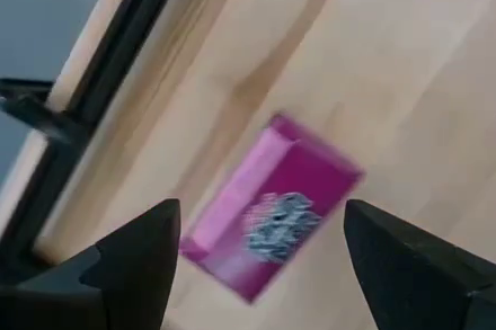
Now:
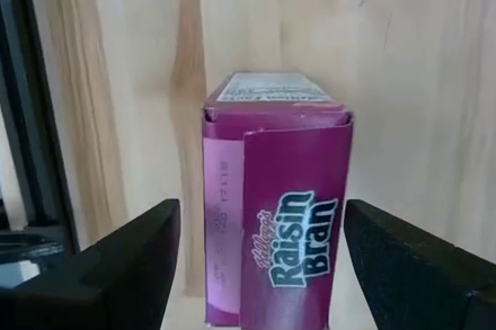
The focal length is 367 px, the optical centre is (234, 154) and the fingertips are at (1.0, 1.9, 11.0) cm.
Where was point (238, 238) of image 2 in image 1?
[243, 201]
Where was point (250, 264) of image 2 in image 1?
[239, 223]
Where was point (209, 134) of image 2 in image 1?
[273, 125]
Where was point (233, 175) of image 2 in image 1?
[269, 160]
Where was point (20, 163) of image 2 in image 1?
[90, 72]
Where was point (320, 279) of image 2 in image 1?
[275, 263]
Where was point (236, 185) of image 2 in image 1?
[265, 167]
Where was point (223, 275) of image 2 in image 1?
[217, 219]
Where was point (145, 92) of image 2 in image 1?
[215, 82]
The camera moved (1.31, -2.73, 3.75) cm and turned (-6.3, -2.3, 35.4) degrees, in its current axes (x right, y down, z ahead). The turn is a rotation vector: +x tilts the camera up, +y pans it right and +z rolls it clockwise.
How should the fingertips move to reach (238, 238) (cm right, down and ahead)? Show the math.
Same point in image 1: (243, 201)
Lens distortion: small
With the camera's turn undone = (243, 201) rotated by (6.3, 2.3, -35.4) degrees = (270, 145)
Disparity in y = 145 − 238 = -93 px
Pixels from centre = 145 − 154 = -9 px
Depth = (focal length × move down − pixels from centre × move ahead) / disparity = (367 × (-2.73) − (-9) × 3.75) / (-93) = (-1001.91 − (-33.75)) / (-93) = -968.16 / (-93) = 10.4 cm
Right of the camera = (x − centre x) × depth / focal length = (238 − 234) × 10.4 / 367 = 0.1 cm
Down from the camera = (y − centre y) × depth / focal length = (238 − 154) × 10.4 / 367 = 2.4 cm
Offset = (right, down, depth) − fingertips = (0.1, 2.4, 10.4) − (1.0, 1.9, 11.0) = (-0.9, 0.5, -0.6) cm
Would closing now pinch that exact spot? yes
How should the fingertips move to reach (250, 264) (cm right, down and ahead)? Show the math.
Same point in image 1: (239, 223)
Lens distortion: small
With the camera's turn undone = (239, 223) rotated by (6.3, 2.3, -35.4) degrees = (279, 165)
Disparity in y = 165 − 264 = -99 px
Pixels from centre = 165 − 154 = 11 px
Depth = (focal length × move down − pixels from centre × move ahead) / disparity = (367 × (-2.73) − 11 × 3.75) / (-99) = (-1001.91 − 41.25) / (-99) = -1043.16 / (-99) = 10.5 cm
Right of the camera = (x − centre x) × depth / focal length = (250 − 234) × 10.5 / 367 = 0.5 cm
Down from the camera = (y − centre y) × depth / focal length = (264 − 154) × 10.5 / 367 = 3.1 cm
Offset = (right, down, depth) − fingertips = (0.5, 3.1, 10.5) − (1.0, 1.9, 11.0) = (-0.5, 1.2, -0.5) cm
Would closing now pinch that exact spot? maybe
